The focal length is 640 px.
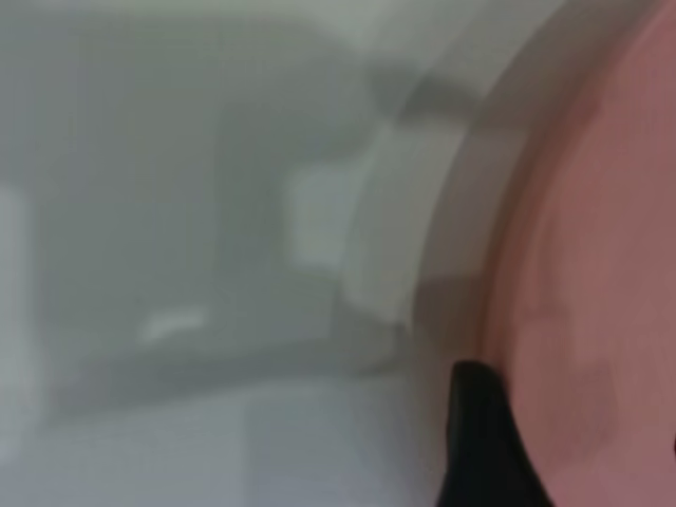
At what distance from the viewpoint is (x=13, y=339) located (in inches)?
4.80

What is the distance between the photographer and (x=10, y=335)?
12.2 cm

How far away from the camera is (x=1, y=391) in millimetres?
122

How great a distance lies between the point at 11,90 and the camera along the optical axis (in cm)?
11.6

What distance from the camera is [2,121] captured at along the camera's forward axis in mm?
116

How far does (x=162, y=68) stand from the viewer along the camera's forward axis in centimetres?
12.2

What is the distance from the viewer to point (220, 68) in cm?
12.5

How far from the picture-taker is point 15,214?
119 millimetres

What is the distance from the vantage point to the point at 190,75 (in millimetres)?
124
